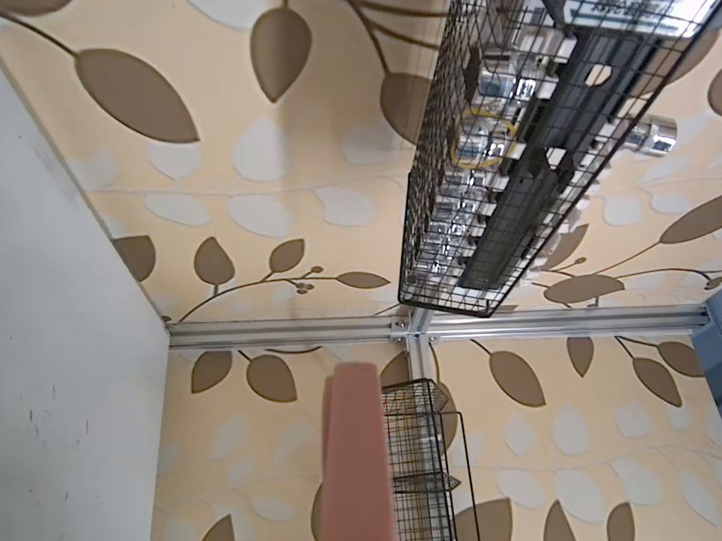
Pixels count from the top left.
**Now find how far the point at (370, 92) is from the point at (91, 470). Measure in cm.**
Looks like 44.1 centimetres.

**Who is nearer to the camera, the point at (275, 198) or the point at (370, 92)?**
The point at (370, 92) is closer to the camera.

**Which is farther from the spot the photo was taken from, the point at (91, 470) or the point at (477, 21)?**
It's the point at (91, 470).

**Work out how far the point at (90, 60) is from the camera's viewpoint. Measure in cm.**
Depth: 43.5 centimetres.

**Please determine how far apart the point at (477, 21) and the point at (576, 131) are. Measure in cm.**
Best guess: 8.5 centimetres.

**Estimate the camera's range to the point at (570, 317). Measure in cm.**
89.0 centimetres.

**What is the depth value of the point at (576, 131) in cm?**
Roughly 31.6 centimetres from the viewpoint.

